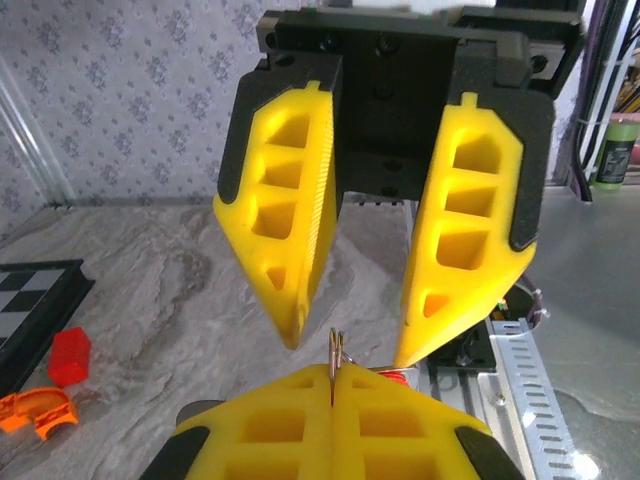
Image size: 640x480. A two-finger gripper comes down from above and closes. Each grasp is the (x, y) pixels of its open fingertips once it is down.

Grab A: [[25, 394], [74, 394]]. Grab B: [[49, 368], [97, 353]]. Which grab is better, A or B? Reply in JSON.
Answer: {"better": "B", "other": "slips"}

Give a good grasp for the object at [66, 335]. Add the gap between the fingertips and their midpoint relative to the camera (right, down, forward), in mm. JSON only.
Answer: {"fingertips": [[42, 369], [105, 350]], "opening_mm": 68, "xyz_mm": [-292, 139, 453]}

